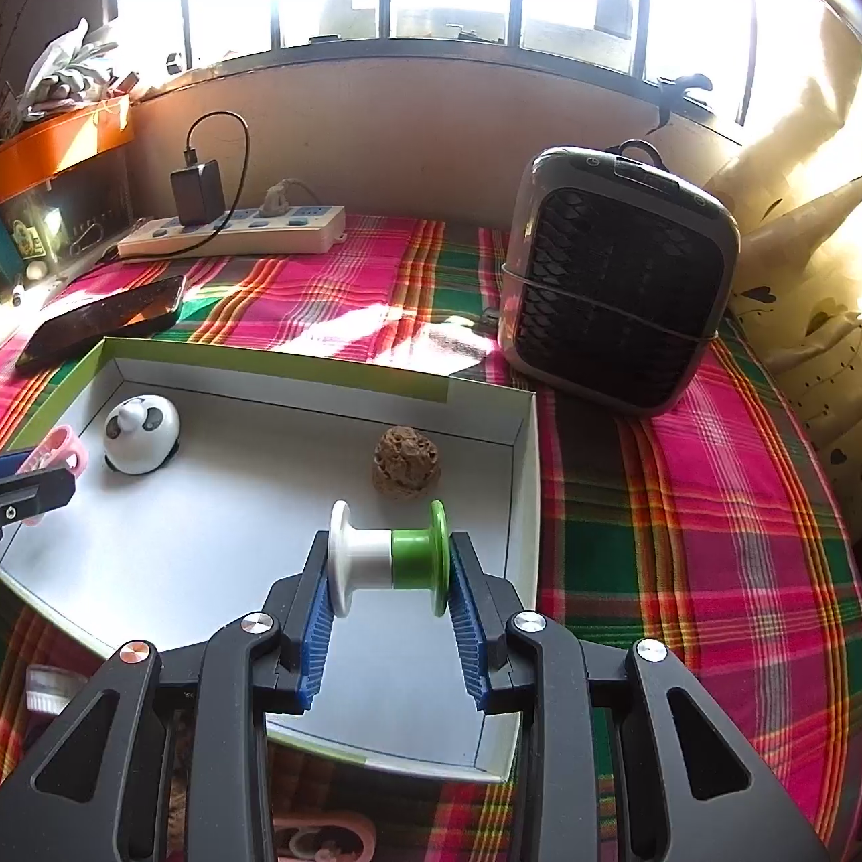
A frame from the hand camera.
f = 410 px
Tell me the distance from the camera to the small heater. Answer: 0.15 m
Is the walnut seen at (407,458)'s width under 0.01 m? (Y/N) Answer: N
